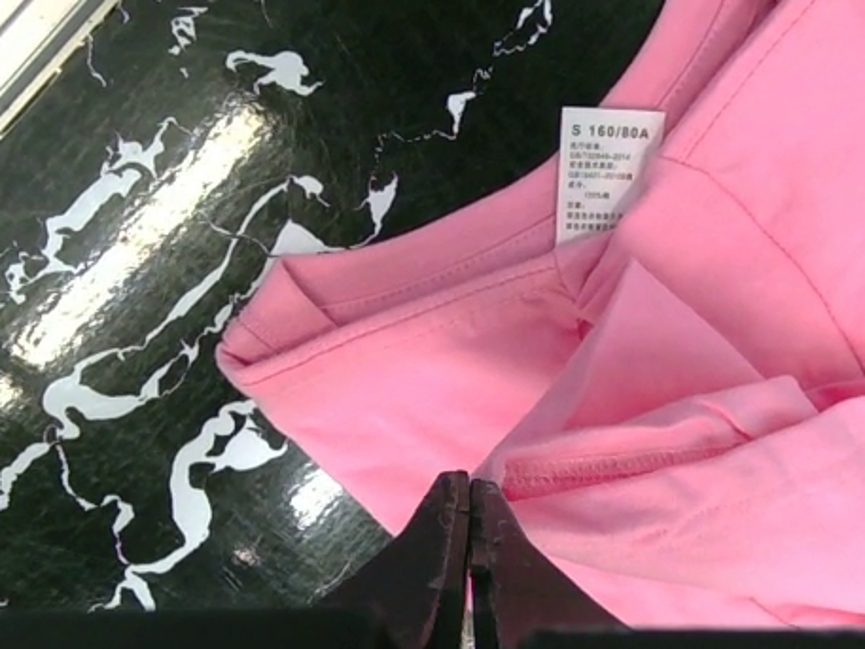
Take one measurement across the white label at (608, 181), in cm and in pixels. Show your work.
Real span ~ 3.3 cm
Edge pixels: (606, 230), (613, 111)
Span in pixels = sqrt((613 - 606)**2 + (230 - 111)**2) = 119 px
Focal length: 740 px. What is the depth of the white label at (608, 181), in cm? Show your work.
Distance = focal length * real span / span in pixels = 740 * 3.3 / 119 = 20.5 cm
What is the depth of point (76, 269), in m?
0.201
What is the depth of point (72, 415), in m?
0.214
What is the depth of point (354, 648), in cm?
3.5
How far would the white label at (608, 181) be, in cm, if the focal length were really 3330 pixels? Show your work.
Distance = focal length * real span / span in pixels = 3330 * 3.3 / 119 = 92.3 cm
